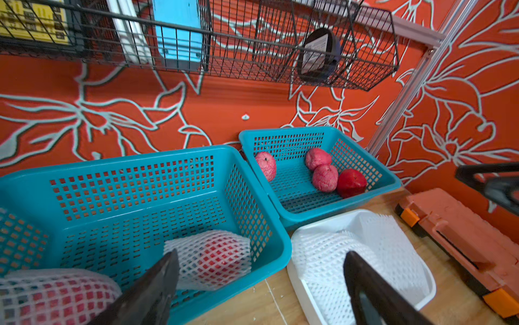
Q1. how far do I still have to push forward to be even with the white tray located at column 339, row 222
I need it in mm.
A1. About 219 millimetres.

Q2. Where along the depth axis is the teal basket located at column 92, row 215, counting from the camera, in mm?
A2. About 324 millimetres.

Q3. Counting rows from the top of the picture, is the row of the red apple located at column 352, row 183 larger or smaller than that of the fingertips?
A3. Smaller.

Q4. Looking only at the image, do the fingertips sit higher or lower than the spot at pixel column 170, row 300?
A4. Higher.

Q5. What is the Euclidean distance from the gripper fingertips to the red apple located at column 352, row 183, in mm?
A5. About 448 millimetres.

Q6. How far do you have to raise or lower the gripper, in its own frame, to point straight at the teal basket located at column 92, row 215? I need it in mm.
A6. Down 146 millimetres.

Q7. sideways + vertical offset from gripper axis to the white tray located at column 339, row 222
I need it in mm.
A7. Right 161 millimetres; down 198 millimetres.

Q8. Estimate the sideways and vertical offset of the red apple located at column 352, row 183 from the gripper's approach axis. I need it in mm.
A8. Right 235 millimetres; down 185 millimetres.

